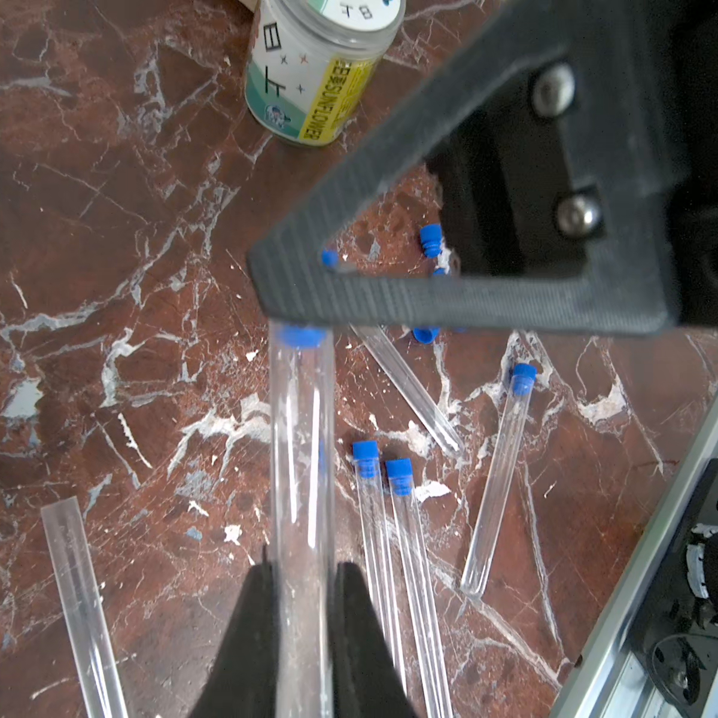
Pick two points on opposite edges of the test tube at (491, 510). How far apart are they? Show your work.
Real size ~ 15.9 cm
Edges: (470, 598), (527, 363)
Size in pixels = sqrt((527 - 470)**2 + (598 - 363)**2) = 242 px
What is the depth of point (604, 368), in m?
0.355
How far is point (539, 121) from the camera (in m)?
0.074
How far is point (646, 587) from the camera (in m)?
0.310
